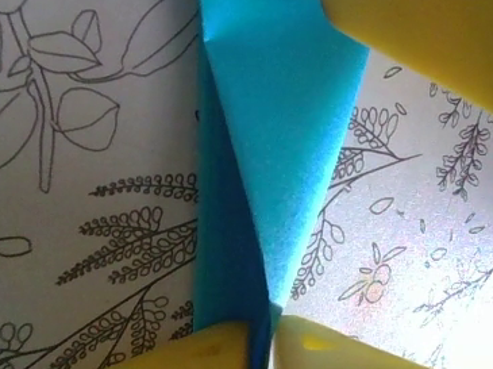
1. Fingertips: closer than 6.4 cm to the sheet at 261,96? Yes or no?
Yes
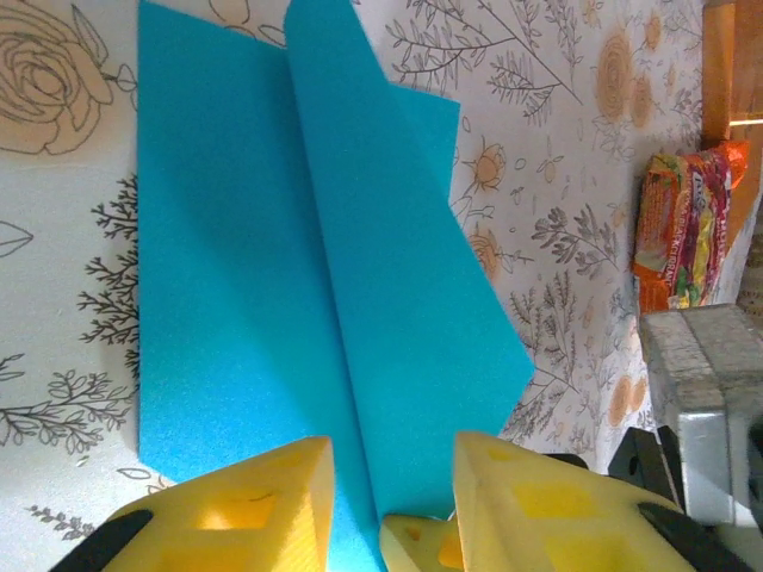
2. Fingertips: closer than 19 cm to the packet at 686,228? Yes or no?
No
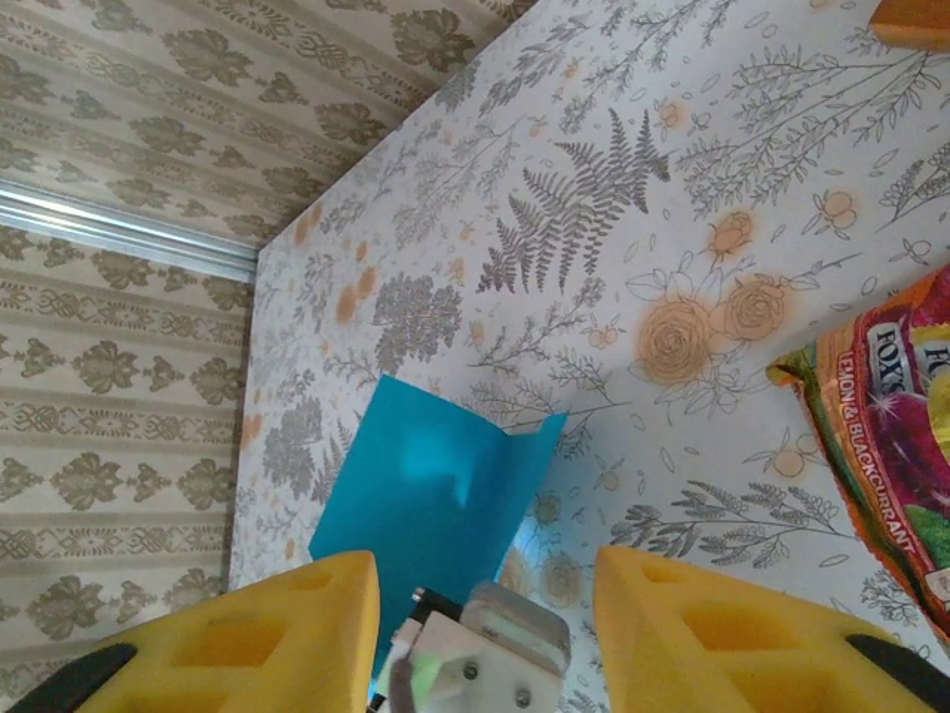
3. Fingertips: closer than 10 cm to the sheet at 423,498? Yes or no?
No
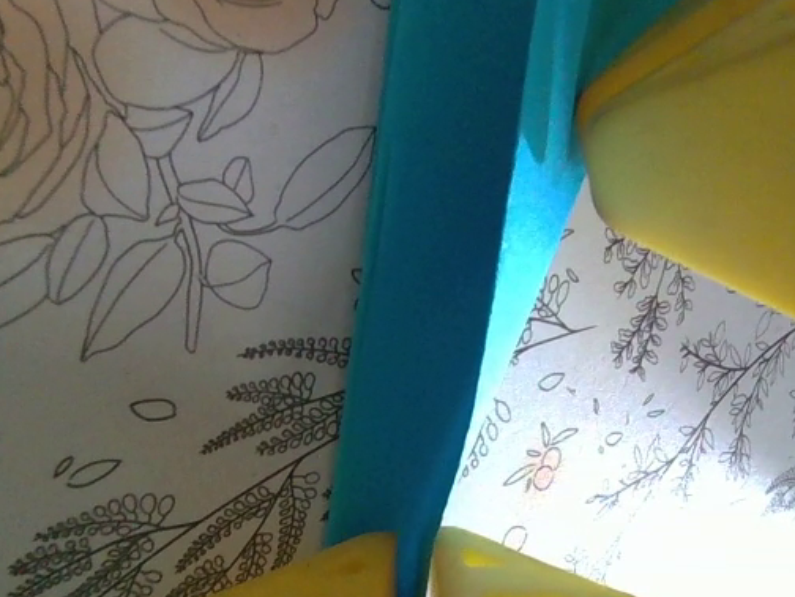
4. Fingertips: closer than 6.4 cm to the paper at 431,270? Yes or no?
Yes
